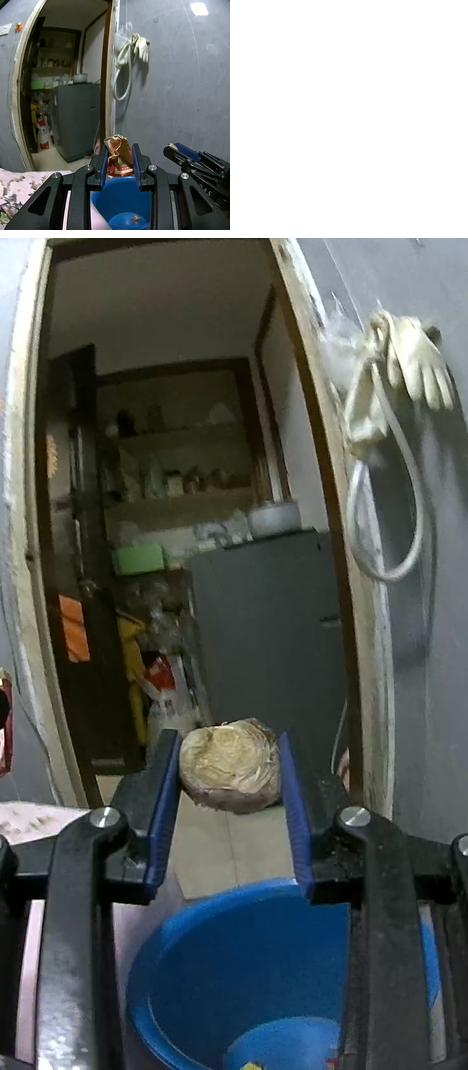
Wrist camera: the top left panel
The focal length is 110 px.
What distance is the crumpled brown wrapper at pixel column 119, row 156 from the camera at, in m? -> Approximately 0.109m.
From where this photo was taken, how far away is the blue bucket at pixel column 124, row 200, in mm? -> Approximately 410mm.
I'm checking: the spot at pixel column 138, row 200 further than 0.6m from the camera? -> No.
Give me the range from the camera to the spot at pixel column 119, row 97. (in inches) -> Approximately 35.1in.
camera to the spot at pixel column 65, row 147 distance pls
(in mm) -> Approximately 1036mm.
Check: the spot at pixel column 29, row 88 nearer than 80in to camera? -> Yes.
